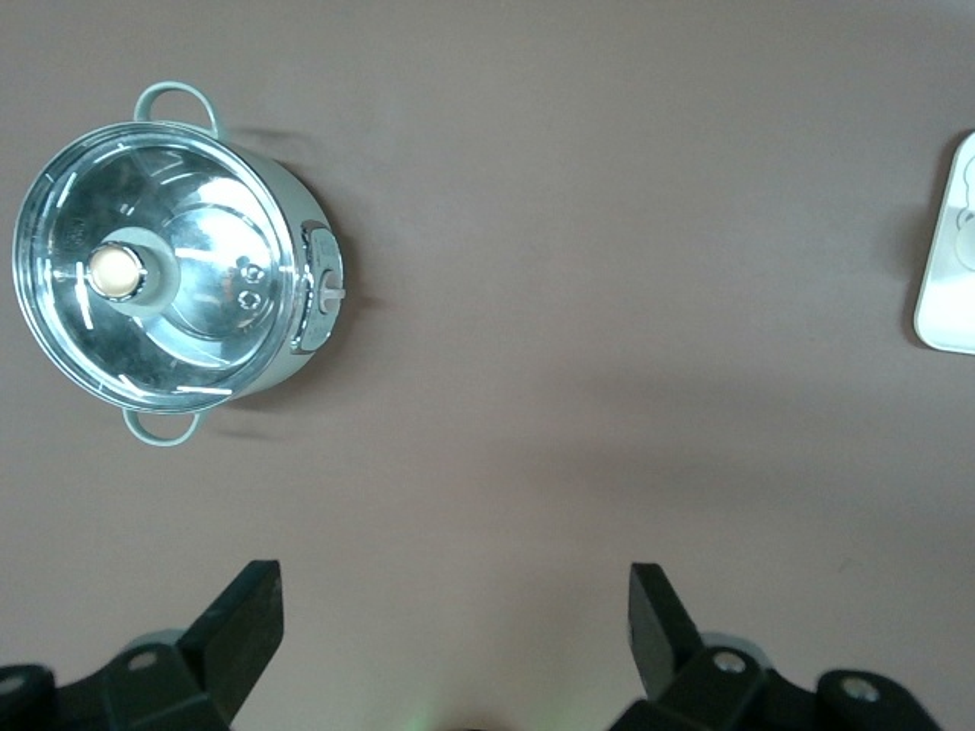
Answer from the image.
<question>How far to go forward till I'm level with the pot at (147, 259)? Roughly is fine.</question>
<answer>The pot: 0.29m.</answer>
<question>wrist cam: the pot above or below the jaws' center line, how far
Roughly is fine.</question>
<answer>A correction of 0.12m up.</answer>
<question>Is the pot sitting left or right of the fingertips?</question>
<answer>Left, as far as I can tell.</answer>
